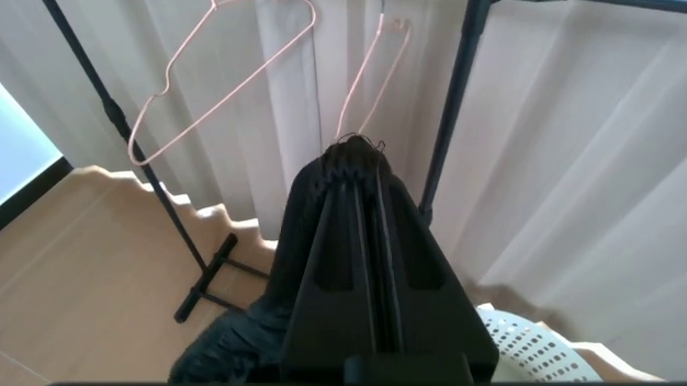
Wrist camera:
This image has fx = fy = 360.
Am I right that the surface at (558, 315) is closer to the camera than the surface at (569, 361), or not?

No

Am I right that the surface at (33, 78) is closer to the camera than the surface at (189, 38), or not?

No

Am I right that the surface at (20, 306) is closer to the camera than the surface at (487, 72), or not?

No

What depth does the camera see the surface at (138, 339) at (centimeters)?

131.3 cm

